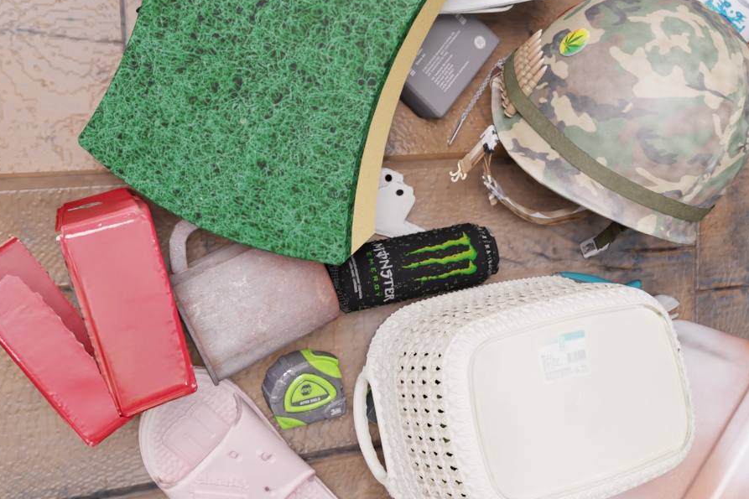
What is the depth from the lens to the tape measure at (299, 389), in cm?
62.1
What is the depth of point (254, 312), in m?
0.518
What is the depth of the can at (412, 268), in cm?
62.6
